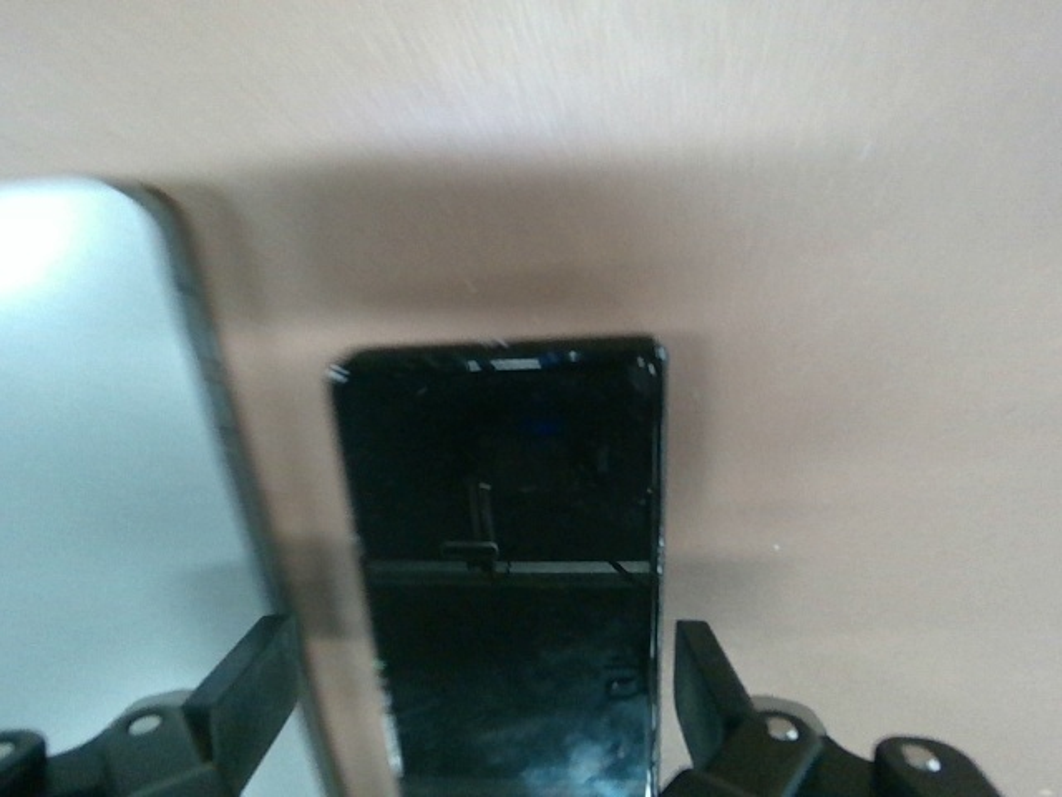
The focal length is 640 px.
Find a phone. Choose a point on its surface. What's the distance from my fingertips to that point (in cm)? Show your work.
Where the fingertips would meet: pixel (492, 635), depth ≈ 16.4 cm
Phone: pixel (503, 464), depth ≈ 13.9 cm
Ahead = object depth − fingertip depth = 13.9 − 16.4 = -2.5 cm
Right of the fingertips ≈ 0.4 cm
Down from the fingertips ≈ -4.6 cm
Total distance = √(ahead² + right² + down²) = √((-2.5)² + 0.4² + (-4.6)²) = 5.3 cm
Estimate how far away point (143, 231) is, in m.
0.126
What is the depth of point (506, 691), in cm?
16.3
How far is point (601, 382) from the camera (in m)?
0.132
